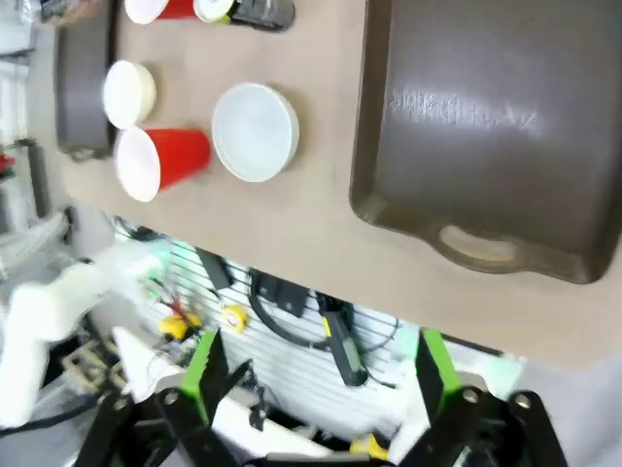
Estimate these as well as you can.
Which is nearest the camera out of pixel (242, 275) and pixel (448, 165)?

Pixel (448, 165).

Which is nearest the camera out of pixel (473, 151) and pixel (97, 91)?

Pixel (473, 151).

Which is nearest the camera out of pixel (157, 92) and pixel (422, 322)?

Pixel (422, 322).

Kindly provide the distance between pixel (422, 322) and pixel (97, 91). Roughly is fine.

About 70cm.

